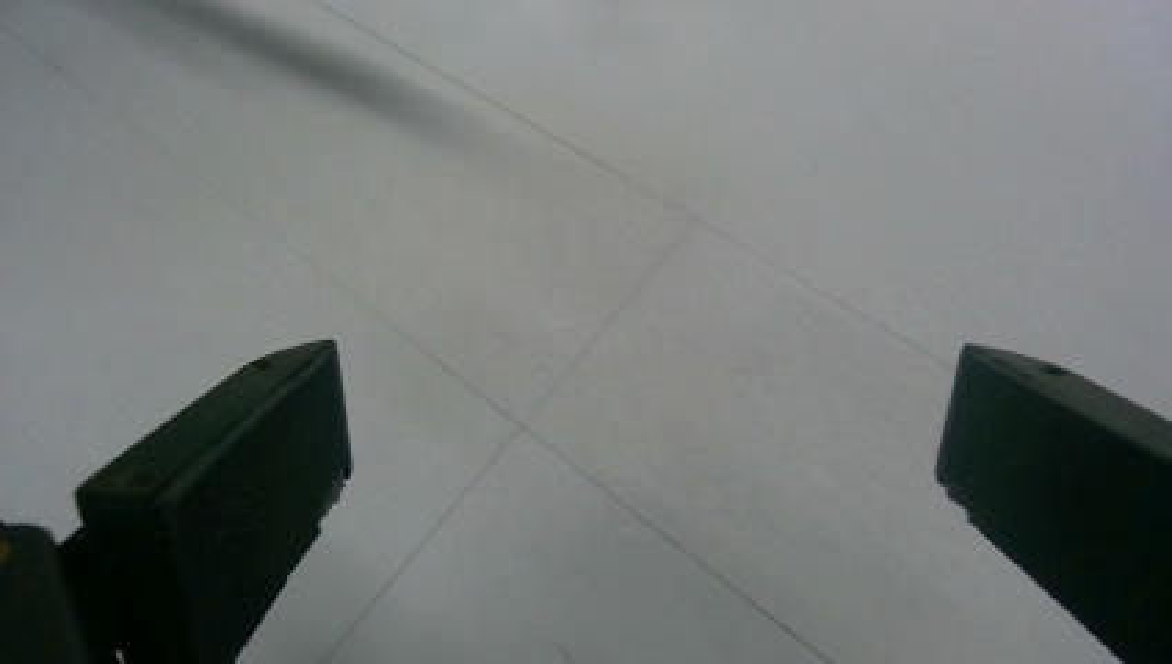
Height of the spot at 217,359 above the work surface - 0.0 cm
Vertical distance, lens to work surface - 16.9 cm
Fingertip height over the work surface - 6.4 cm
